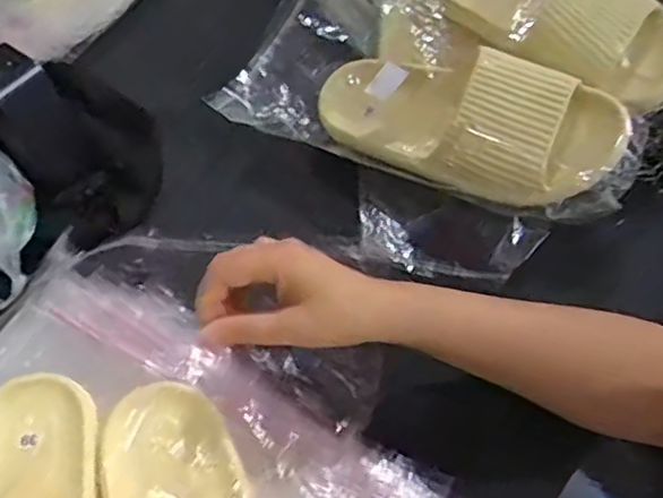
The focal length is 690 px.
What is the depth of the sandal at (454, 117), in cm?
53.3
